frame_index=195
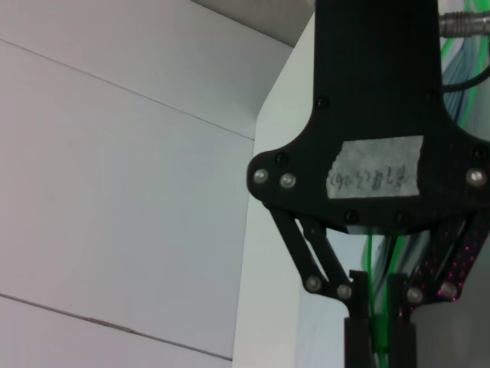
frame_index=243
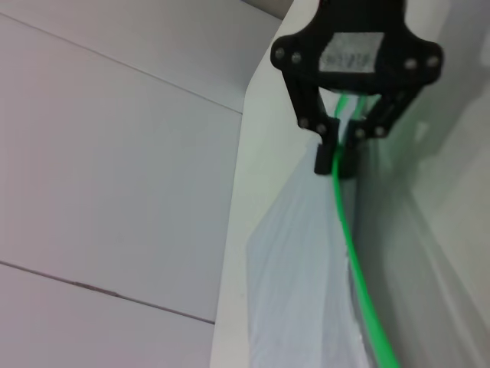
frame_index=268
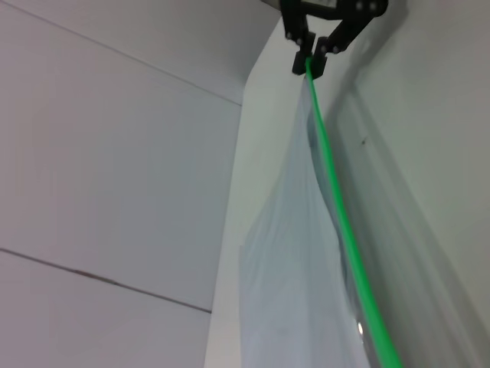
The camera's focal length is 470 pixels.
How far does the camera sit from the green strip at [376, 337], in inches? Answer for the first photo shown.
~6.1 in.
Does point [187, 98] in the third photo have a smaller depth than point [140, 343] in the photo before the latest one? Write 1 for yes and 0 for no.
0
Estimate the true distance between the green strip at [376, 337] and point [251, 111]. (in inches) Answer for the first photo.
~28.7 in.
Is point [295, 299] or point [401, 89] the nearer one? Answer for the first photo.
Point [401, 89].
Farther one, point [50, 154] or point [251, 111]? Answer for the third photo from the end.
Point [251, 111].
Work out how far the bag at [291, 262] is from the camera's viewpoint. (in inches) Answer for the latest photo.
~14.8 in.
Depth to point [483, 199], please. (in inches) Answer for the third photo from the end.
~5.5 in.
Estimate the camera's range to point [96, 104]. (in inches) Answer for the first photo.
~27.3 in.
